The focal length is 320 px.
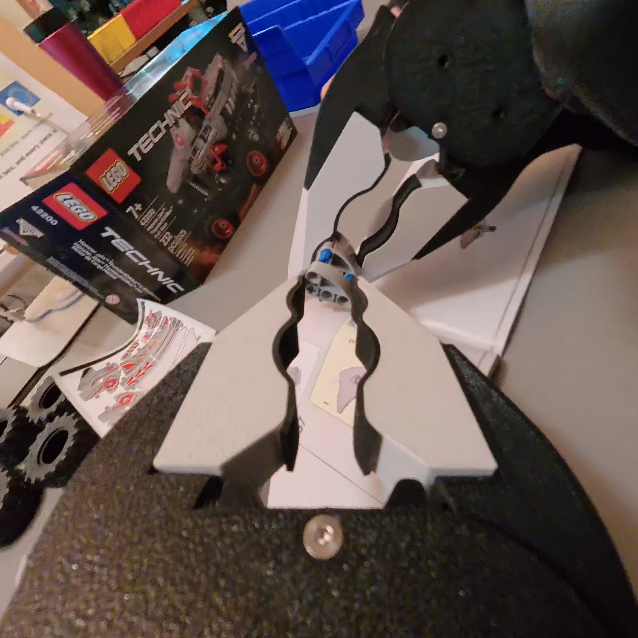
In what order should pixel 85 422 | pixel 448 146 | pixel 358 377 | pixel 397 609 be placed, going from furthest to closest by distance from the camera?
pixel 85 422 > pixel 358 377 > pixel 448 146 > pixel 397 609

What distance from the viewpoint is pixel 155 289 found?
12.90 inches

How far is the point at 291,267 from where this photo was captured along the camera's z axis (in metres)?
0.193

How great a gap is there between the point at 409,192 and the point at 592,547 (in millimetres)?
143

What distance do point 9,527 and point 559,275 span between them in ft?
1.385

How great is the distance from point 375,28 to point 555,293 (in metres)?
0.166

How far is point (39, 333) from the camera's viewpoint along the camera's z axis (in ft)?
1.380

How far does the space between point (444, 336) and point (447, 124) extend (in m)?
0.119

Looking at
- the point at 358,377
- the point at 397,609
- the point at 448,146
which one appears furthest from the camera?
the point at 358,377

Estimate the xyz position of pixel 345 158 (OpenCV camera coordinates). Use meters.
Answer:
(0.013, -0.074, 0.147)

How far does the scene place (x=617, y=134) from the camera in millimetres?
190

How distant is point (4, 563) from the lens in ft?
0.815

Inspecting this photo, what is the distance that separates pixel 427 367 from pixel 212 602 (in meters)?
0.066

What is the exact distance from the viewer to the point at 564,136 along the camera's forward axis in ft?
0.620

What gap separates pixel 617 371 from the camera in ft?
0.510

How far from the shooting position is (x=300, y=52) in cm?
58.1

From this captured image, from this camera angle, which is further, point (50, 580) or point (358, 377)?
point (358, 377)

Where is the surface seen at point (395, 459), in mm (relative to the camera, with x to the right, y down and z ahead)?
(16, 29, 67)

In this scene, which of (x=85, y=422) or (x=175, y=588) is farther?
(x=85, y=422)

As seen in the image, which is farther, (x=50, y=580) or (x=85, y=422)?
(x=85, y=422)

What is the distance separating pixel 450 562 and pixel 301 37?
2.427 ft

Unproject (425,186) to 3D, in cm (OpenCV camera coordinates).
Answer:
(5.2, -6.4, 15.4)

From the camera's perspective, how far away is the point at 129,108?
0.856ft
